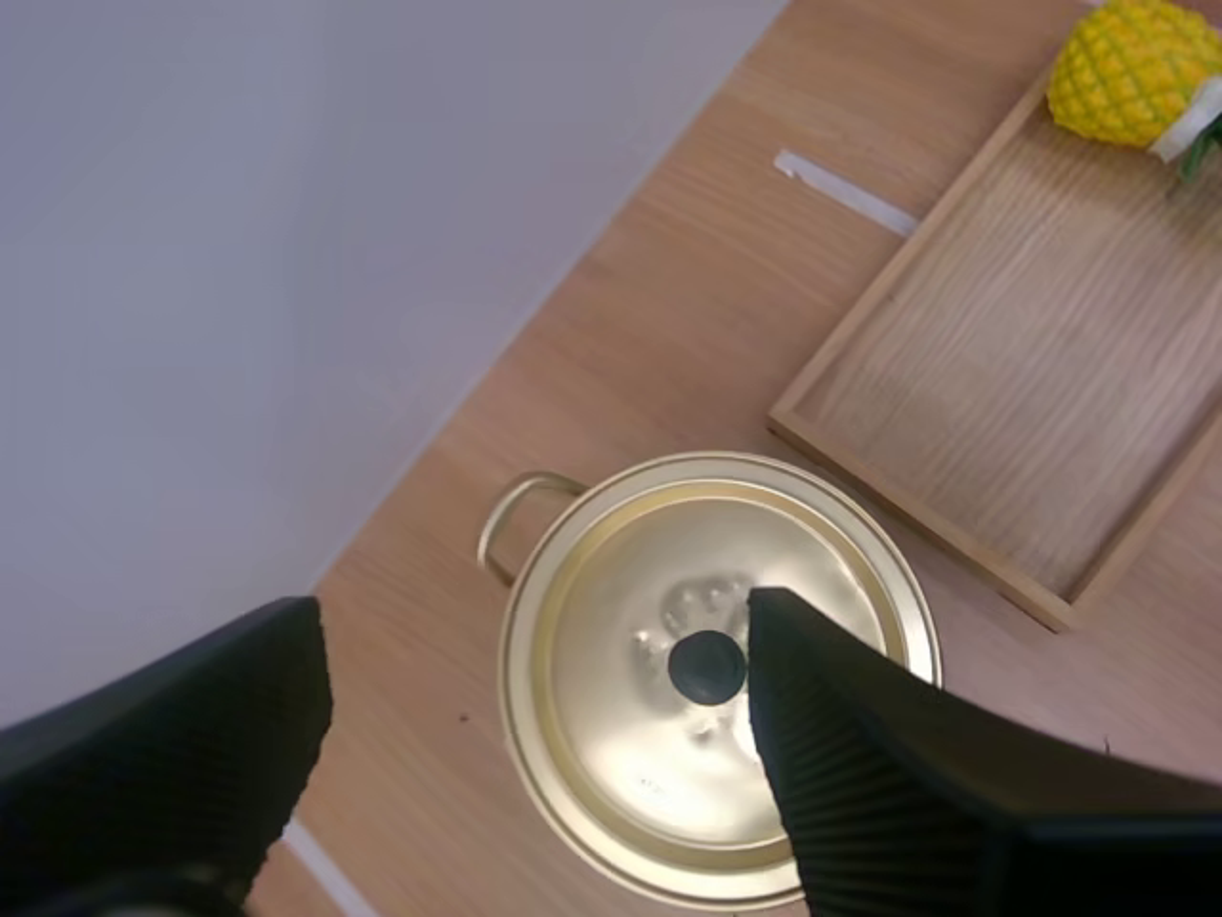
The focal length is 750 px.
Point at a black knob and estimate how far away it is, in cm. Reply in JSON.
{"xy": [707, 663], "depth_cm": 25.8}
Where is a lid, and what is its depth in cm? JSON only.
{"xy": [625, 629], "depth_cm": 29.6}
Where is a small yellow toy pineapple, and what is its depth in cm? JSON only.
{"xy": [1138, 65], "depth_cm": 31.5}
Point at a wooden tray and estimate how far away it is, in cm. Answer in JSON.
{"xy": [1016, 386], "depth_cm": 34.7}
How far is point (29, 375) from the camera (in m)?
0.22
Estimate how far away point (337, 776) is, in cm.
38.3
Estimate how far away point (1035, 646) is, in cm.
32.7
